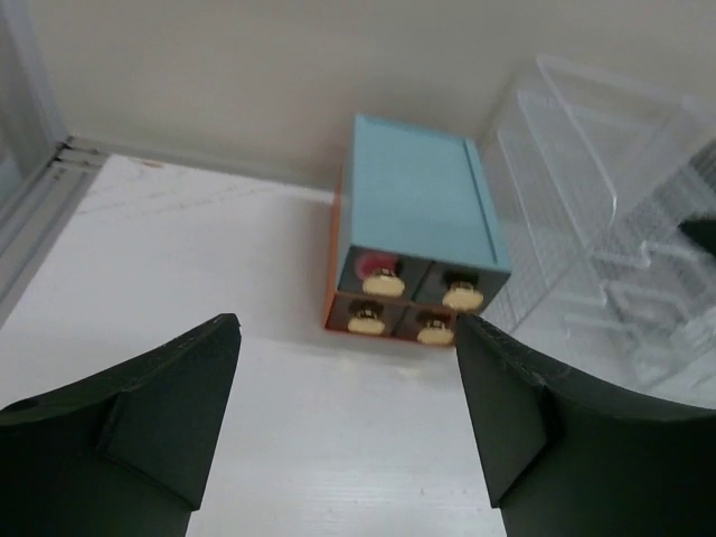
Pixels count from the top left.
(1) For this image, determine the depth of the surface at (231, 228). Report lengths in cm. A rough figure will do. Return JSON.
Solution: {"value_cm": 57}
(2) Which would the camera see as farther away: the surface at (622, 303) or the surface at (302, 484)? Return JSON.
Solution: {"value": "surface at (622, 303)"}
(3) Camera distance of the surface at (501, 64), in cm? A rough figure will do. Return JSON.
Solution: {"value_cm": 55}
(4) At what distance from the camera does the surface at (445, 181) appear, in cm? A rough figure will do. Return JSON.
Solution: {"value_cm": 50}
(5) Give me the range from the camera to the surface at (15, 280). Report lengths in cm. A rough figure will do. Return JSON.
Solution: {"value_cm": 46}
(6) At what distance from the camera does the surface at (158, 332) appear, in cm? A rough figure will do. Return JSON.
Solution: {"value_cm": 45}
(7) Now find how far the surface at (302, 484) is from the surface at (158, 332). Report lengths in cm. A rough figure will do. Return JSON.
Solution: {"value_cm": 21}
